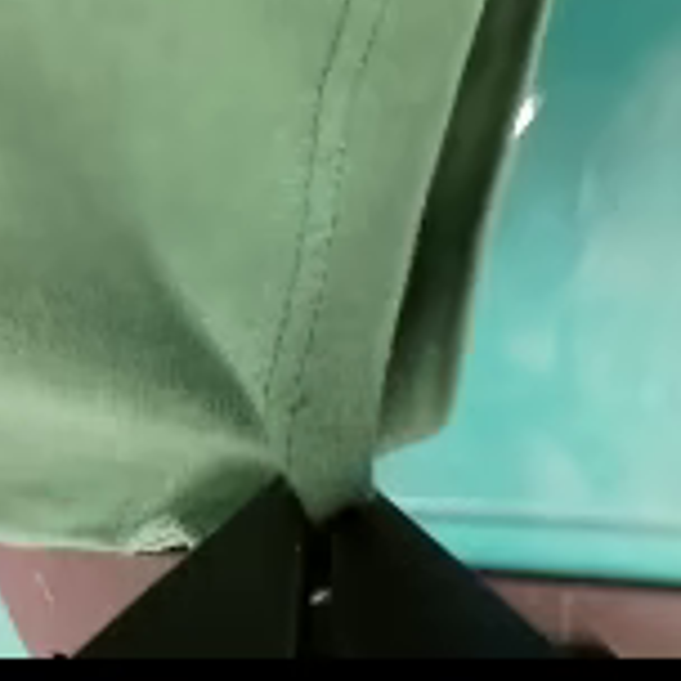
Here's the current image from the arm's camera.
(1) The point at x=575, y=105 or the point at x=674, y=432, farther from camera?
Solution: In this photo, of the point at x=575, y=105 and the point at x=674, y=432, the more distant one is the point at x=674, y=432.
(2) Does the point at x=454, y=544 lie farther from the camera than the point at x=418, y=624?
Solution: yes
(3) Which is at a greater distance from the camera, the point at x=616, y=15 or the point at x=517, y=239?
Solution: From the camera's viewpoint, the farther of the point at x=616, y=15 and the point at x=517, y=239 is the point at x=517, y=239.
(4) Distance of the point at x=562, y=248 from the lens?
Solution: In this image, the depth of the point at x=562, y=248 is roughly 0.256 m.
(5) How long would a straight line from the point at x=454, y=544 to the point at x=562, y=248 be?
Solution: Straight-line distance, the point at x=454, y=544 to the point at x=562, y=248: 0.113 m.
